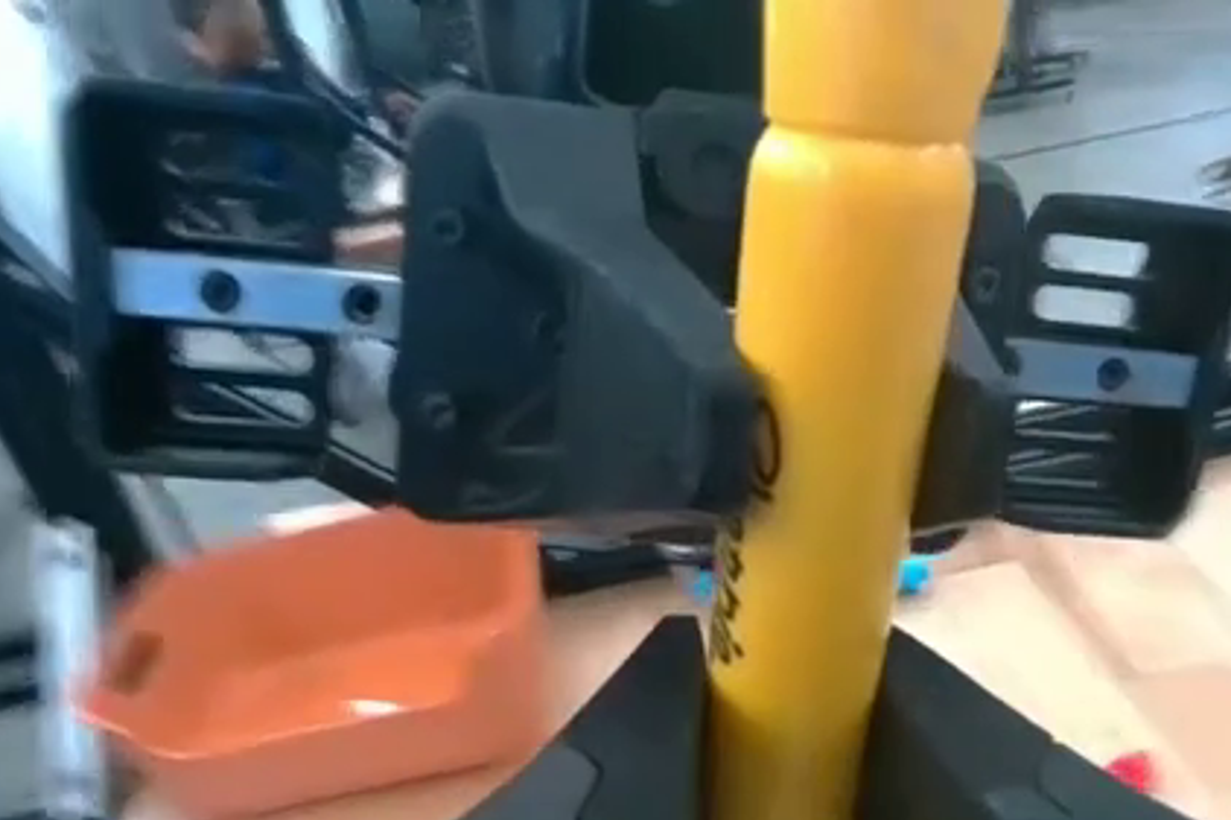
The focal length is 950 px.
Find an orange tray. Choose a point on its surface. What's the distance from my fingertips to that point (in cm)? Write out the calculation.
Where the fingertips would meet: at (769, 683), depth ≈ 10.9 cm
Orange tray: at (328, 658), depth ≈ 53.1 cm
Forward = object depth - fingertip depth = 53.1 - 10.9 = 42.2 cm
Right of the fingertips ≈ -20.6 cm
Down from the fingertips ≈ 5.8 cm
Straight-line distance = √(forward² + right² + down²) = √(42.2² + (-20.6)² + 5.8²) = 47.3 cm
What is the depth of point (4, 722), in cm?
54.1
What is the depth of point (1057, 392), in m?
0.16
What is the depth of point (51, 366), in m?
0.47
